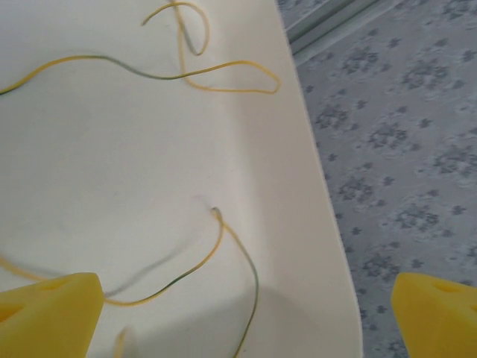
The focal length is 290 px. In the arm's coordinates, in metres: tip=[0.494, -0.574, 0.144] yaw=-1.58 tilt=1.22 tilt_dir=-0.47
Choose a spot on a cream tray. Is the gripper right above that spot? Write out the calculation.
Cream tray: pixel (302, 224)
Where the gripper would land: (93, 315)
Offset right in the picture ~ 0.127 m
Offset up in the picture ~ 0.076 m
Picture right, in the arm's axes = (cos(yaw), sin(yaw)) = (cos(-1.58), sin(-1.58)) = (-0.009, -1.000)
Picture up, in the arm's axes = (-sin(yaw), cos(yaw)) = (1.000, -0.009)
Move = offset right * picture right + offset up * picture up = 0.127 * (-0.009, -1.000) + 0.076 * (1.000, -0.009) = (0.075, -0.128) m
Goal = tip + move = (0.494, -0.574) + (0.075, -0.128) = (0.569, -0.702) m
Length of the move = sqrt(0.075**2 + (-0.128)**2) = 0.148 m
Lined up (within 0.02 m)? 0.148 >= 0.02, so no
